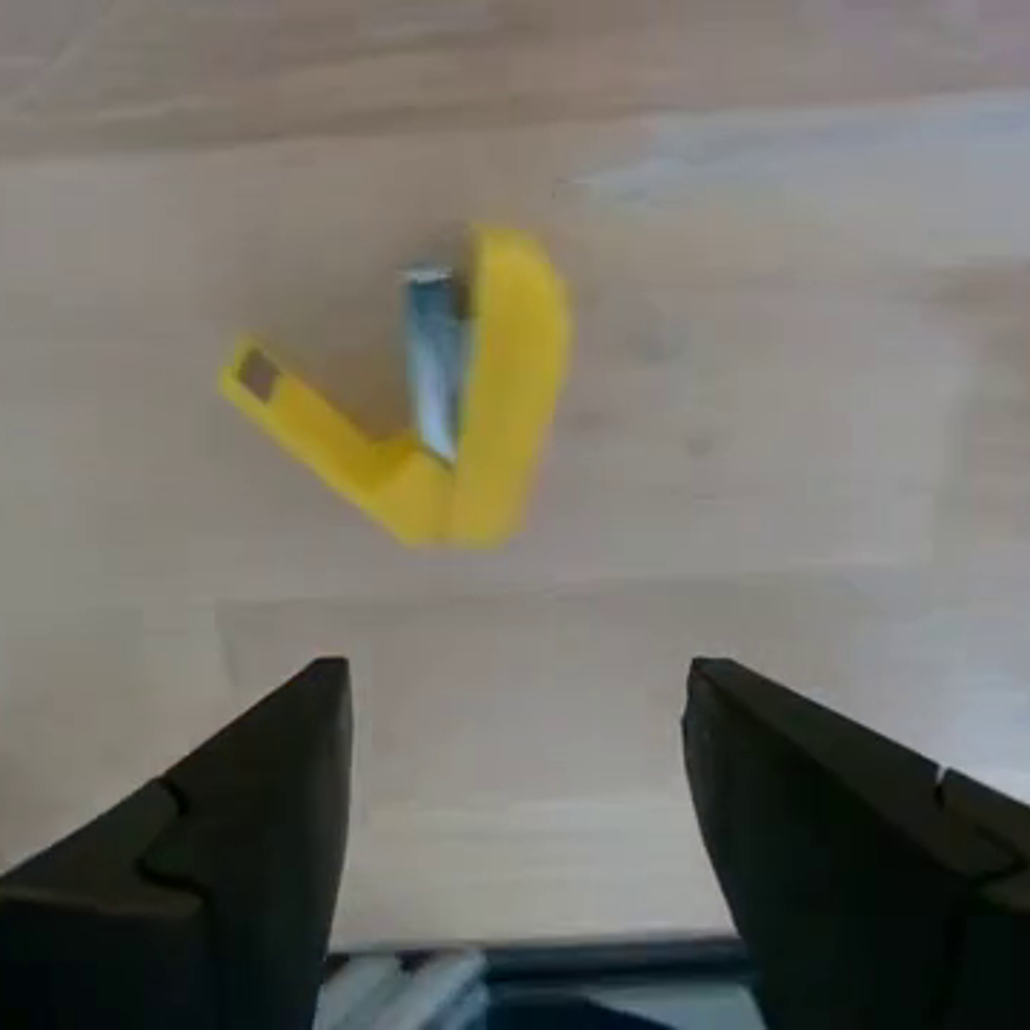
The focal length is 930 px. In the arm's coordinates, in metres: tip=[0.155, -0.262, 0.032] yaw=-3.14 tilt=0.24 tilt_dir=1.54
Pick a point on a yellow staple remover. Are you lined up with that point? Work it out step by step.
Yellow staple remover: at (424, 393)
Going straight down, the gripper lands at: (495, 520)
Gap right in the picture ≈ -0.011 m
Gap up in the picture ≈ 0.024 m
Picture right, in the arm's axes = (cos(yaw), sin(yaw)) = (cos(-3.14), sin(-3.14)) = (-1.000, -0.002)
Picture up, in the arm's axes = (-sin(yaw), cos(yaw)) = (0.002, -1.000)
Move = gap right × picture right + gap up × picture up = -0.011 × (-1.000, -0.002) + 0.024 × (0.002, -1.000) = (0.011, -0.024) m
New position = tip + move = (0.155, -0.262) + (0.011, -0.024) = (0.166, -0.286) m
Length of the move = √(0.011² + (-0.024)²) = 0.026 m
Lined up (within 0.02 m)? 0.026 ≥ 0.02, so no
